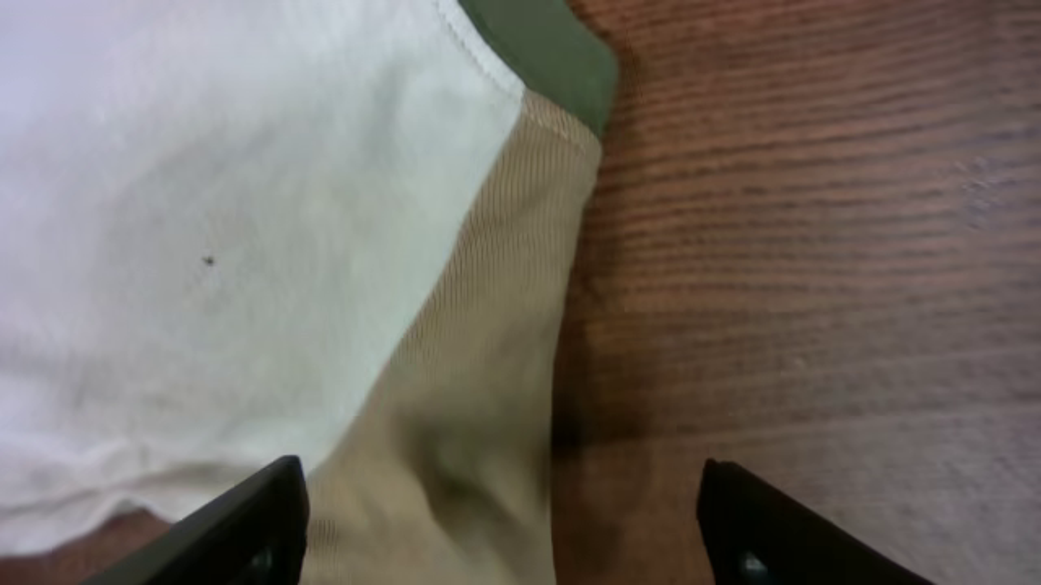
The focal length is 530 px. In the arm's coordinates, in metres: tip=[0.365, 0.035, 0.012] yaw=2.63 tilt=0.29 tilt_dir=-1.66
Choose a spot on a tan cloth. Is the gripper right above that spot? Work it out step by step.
Tan cloth: at (431, 485)
Spot straight below the gripper: (527, 433)
Error right in the image: about -0.022 m
Error up in the image: about -0.014 m
Image right, in the arm's axes = (cos(yaw), sin(yaw)) = (cos(2.63), sin(2.63)) = (-0.872, 0.490)
Image up, in the arm's axes = (-sin(yaw), cos(yaw)) = (-0.490, -0.872)
Move = error right * image right + error up * image up = -0.022 * (-0.872, 0.490) + (-0.014) * (-0.490, -0.872) = (0.026, 0.001) m
New position = tip + move = (0.365, 0.035) + (0.026, 0.001) = (0.391, 0.036) m
Length of the move = sqrt(0.026^2 + 0.001^2) = 0.026 m
Lined up (within 0.02 m)? 0.026 >= 0.02, so no
